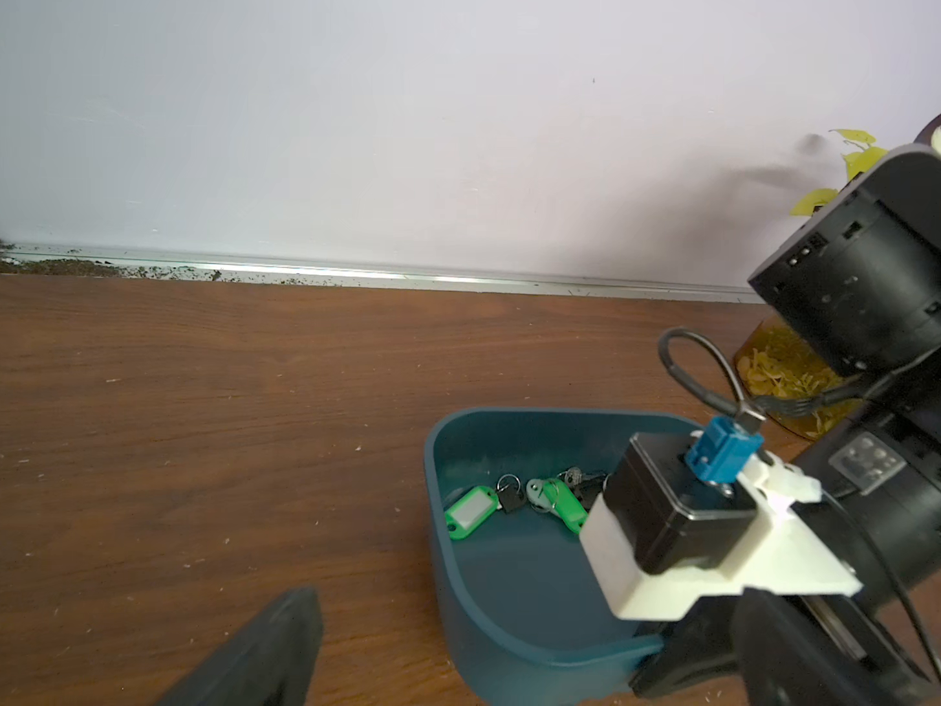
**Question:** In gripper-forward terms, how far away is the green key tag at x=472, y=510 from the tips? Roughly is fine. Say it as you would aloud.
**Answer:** sixteen centimetres

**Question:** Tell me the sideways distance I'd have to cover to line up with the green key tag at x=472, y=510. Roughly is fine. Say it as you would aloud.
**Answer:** three centimetres to the left

